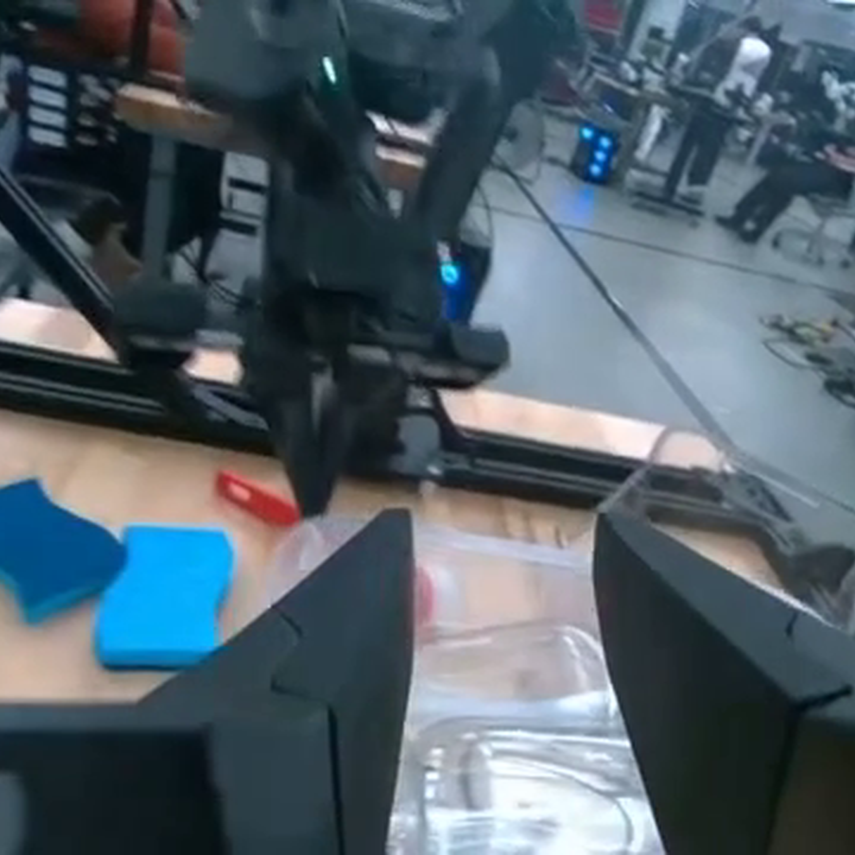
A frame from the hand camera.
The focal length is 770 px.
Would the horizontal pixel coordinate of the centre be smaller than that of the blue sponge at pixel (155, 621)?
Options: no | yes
no

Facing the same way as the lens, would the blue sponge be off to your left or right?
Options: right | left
left

